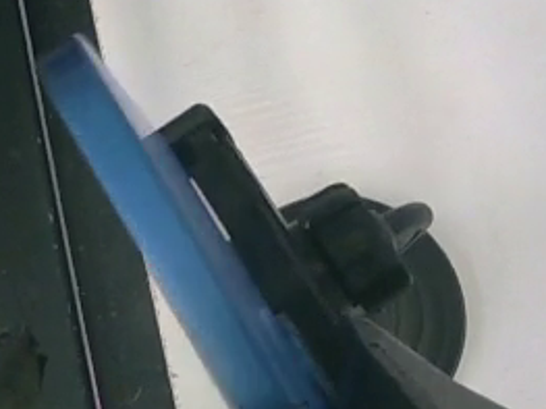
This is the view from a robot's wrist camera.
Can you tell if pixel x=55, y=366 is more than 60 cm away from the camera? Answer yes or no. no
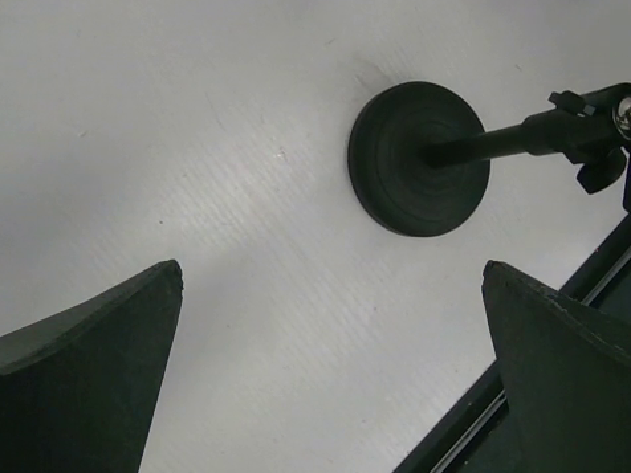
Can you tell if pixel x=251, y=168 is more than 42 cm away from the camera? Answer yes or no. no
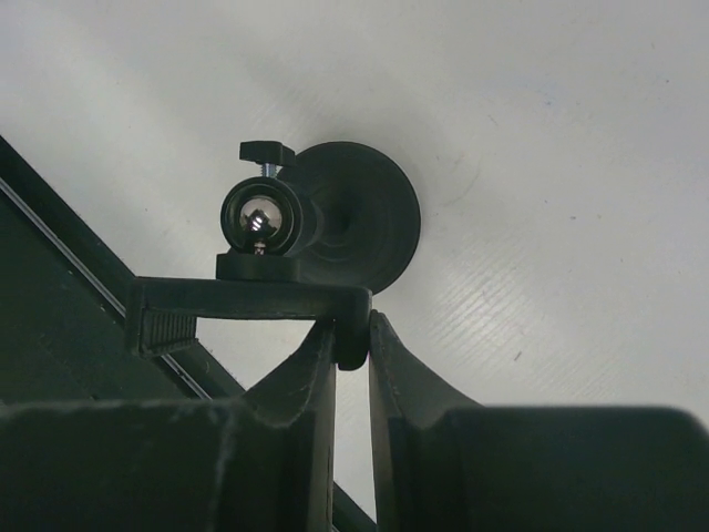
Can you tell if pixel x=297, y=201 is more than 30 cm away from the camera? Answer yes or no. no
